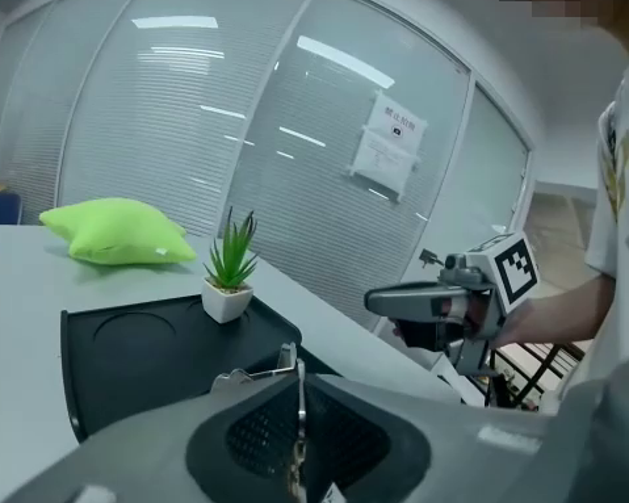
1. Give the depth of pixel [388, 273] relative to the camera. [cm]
114.0 cm.
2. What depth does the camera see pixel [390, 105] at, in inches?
35.4 in.
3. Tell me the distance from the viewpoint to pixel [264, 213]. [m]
0.917 m.
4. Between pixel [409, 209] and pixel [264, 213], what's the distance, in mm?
780 mm.
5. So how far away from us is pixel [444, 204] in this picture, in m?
1.107 m.
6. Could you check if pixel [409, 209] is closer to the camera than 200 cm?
Yep.
